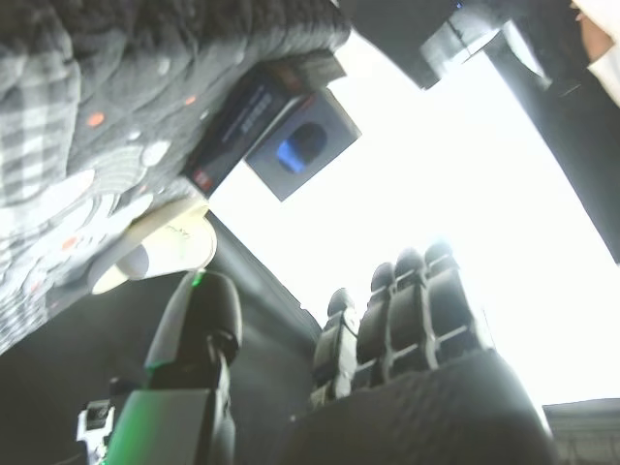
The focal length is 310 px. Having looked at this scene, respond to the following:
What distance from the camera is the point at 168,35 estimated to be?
14.7 centimetres

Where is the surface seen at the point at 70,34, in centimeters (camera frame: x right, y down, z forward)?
(-10.4, -8.1, 11.4)

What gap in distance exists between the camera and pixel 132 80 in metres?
0.14

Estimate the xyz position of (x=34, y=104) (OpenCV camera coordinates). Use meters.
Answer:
(-0.116, -0.053, 0.113)

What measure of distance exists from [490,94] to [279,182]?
0.28 m

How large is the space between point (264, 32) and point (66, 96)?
128mm

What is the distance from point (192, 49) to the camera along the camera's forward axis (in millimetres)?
158

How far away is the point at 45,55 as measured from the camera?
0.356 ft

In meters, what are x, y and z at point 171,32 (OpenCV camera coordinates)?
(-0.080, -0.103, 0.148)

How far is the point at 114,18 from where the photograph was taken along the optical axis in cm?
12.8

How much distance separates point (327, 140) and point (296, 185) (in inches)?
2.10

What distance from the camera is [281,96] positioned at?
226mm

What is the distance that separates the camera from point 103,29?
0.406 feet

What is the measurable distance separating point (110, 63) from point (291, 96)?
0.12m

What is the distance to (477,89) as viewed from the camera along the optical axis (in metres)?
0.36

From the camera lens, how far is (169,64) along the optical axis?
151 mm
